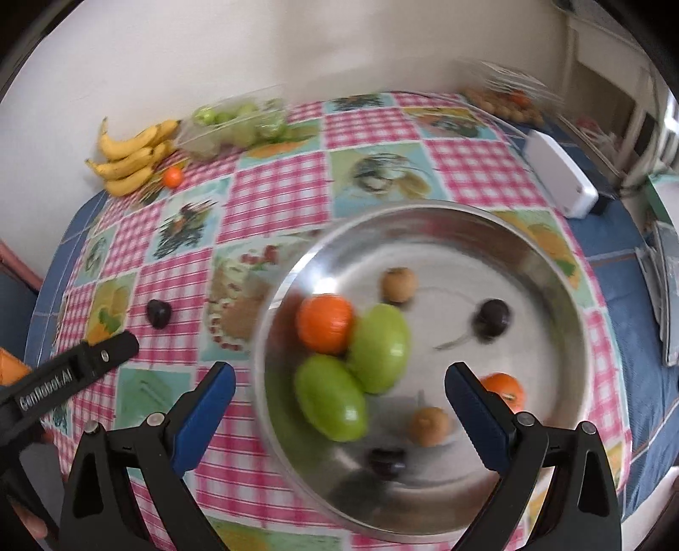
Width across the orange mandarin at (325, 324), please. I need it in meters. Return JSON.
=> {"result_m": 0.037}
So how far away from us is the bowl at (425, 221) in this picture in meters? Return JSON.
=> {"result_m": 0.192}
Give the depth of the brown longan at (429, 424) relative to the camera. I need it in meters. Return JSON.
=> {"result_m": 0.129}
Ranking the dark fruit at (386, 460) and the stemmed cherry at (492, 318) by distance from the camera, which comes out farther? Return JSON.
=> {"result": "stemmed cherry"}
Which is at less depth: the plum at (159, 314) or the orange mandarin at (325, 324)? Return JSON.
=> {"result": "orange mandarin"}
